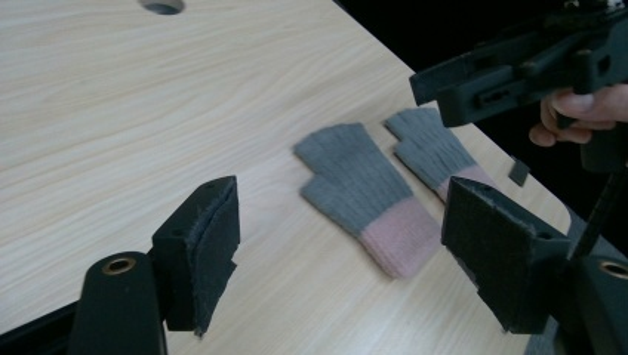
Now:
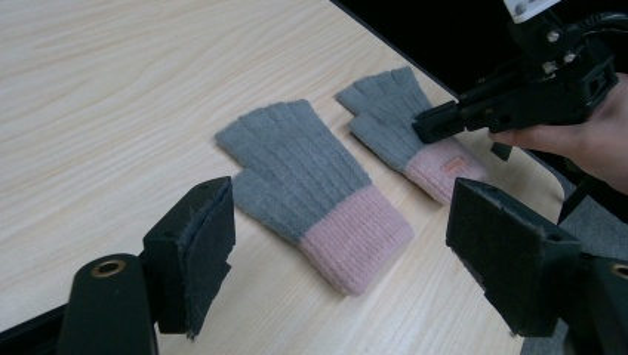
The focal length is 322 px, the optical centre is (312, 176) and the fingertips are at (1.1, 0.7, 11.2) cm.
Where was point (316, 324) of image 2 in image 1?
[371, 298]
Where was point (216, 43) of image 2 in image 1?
[289, 71]
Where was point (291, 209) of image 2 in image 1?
[353, 208]
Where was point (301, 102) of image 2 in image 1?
[357, 125]
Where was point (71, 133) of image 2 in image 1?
[188, 136]
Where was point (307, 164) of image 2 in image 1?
[364, 175]
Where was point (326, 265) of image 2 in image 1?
[381, 254]
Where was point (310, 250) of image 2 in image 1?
[369, 241]
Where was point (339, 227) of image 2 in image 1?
[390, 226]
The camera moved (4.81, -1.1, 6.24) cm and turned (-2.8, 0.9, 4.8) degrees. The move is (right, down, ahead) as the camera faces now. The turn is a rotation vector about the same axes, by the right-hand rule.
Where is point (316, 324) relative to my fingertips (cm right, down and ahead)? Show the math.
In image 1: (371, 298)
Lens distortion: small
With the camera's turn undone = (371, 298) rotated by (2.8, -0.9, -4.8) degrees = (374, 275)
Shift in x = 374 − 316 = 58 px
Pixels from centre = 374 − 312 = 62 px
Depth = (focal length × move right − pixels from centre × move ahead) / shift = (322 × 4.81 − 62 × 6.24) / 58 = (1548.82 − 386.88) / 58 = 1161.94 / 58 = 20.0 cm
Right of the camera = (x − centre x) × depth / focal length = (316 − 312) × 20.0 / 322 = 0.2 cm
Down from the camera = (y − centre y) × depth / focal length = (324 − 176) × 20.0 / 322 = 9.2 cm
Offset = (right, down, depth) − fingertips = (0.2, 9.2, 20.0) − (1.1, 0.7, 11.2) = (-0.9, 8.5, 8.8) cm
If I closed now, would that point be between the fingertips? no
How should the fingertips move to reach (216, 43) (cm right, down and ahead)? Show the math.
In image 1: (289, 71)
Lens distortion: small
With the camera's turn undone = (289, 71) rotated by (2.8, -0.9, -4.8) degrees = (274, 56)
Shift in x = 274 − 216 = 58 px
Pixels from centre = 274 − 312 = -38 px
Depth = (focal length × move right − pixels from centre × move ahead) / shift = (322 × 4.81 − (-38) × 6.24) / 58 = (1548.82 − (-237.12)) / 58 = 1785.94 / 58 = 30.8 cm
Right of the camera = (x − centre x) × depth / focal length = (216 − 312) × 30.8 / 322 = -9.2 cm
Down from the camera = (y − centre y) × depth / focal length = (43 − 176) × 30.8 / 322 = -12.7 cm
Offset = (right, down, depth) − fingertips = (-9.2, -12.7, 30.8) − (1.1, 0.7, 11.2) = (-10.3, -13.4, 19.6) cm
If I closed now, would that point be between the fingertips? no
